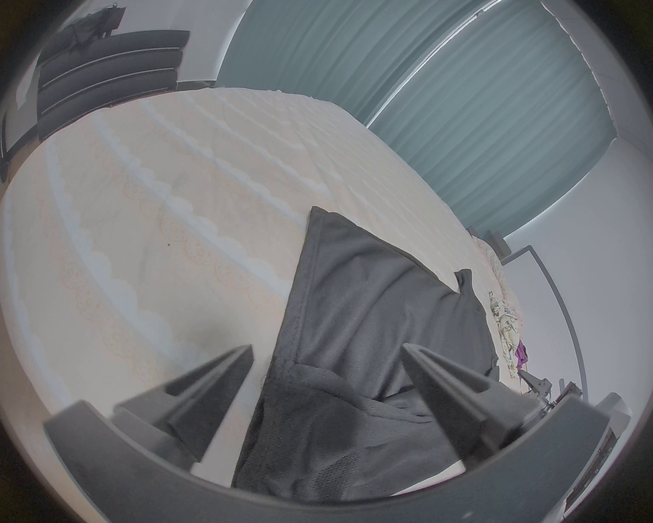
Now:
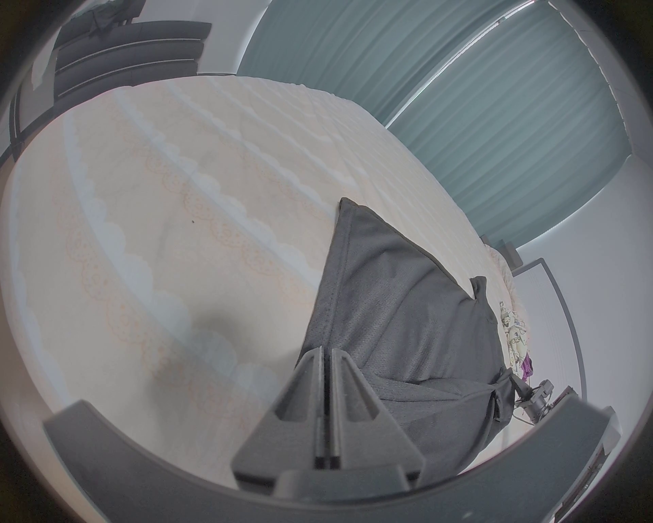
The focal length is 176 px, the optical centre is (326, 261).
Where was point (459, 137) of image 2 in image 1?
[441, 132]
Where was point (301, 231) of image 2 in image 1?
[271, 244]
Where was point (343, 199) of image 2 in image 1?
[313, 208]
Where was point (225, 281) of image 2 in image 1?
[200, 297]
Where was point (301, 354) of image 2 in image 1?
[272, 360]
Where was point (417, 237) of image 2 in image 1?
[394, 236]
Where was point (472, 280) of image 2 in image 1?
[457, 273]
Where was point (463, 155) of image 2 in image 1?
[445, 149]
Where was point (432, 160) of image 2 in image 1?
[414, 156]
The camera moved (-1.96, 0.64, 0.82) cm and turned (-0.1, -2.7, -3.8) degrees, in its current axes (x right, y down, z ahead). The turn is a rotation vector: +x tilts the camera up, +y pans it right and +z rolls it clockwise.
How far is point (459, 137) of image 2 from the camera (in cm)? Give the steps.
Match in image 1: (441, 132)
Lens distortion: too large to triangulate
Depth by eye ≈ 97.3 cm
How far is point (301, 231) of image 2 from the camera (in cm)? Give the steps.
Match in image 1: (271, 244)
Lens distortion: small
Without the rotation = (271, 244) rotated by (0.1, 2.7, 3.8) degrees = (281, 241)
Shift in x = 281 - 301 = -20 px
Pixels from centre = 281 - 326 = -45 px
Depth = (focal length * move right - pixels from centre * move ahead) / shift = (176 * (-1.96) - (-45) * 0.82) / (-20) = (-344.96 - (-36.9)) / (-20) = -308.06 / (-20) = 15.4 cm
